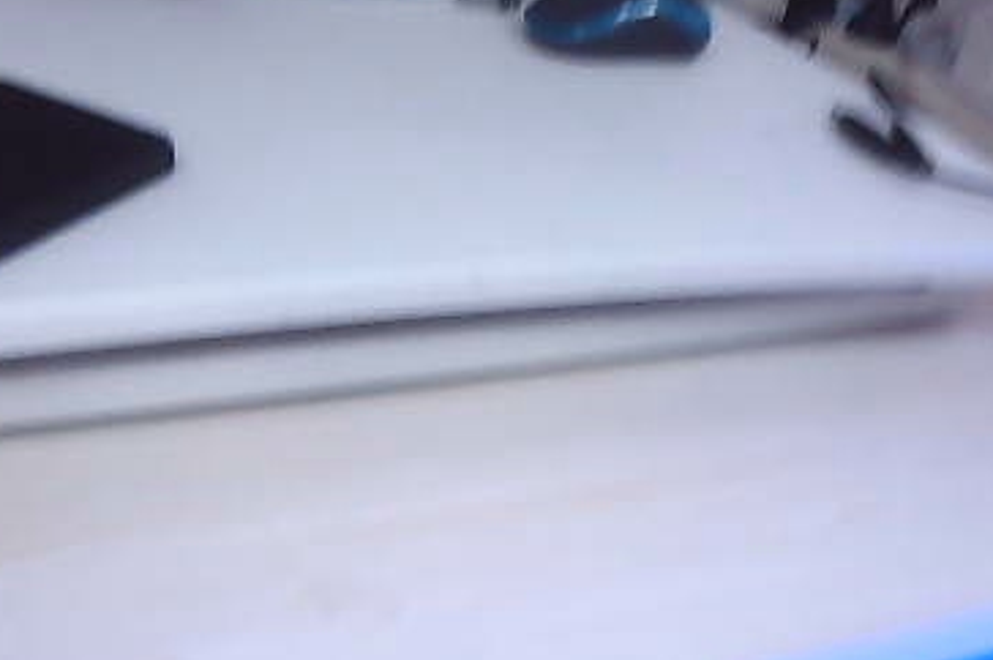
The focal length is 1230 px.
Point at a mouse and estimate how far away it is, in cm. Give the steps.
Position in the image: (636, 17)
Endpoints: (525, 16), (710, 16)
Size in pixels = 710 - 525 = 185 px
Physical size: about 9.5 cm
Distance = focal length * physical size / size in pixels = 1230 * 9.5 / 185 = 63.2 cm
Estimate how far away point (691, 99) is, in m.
0.589
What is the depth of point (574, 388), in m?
0.475
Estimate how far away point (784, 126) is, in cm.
57.7
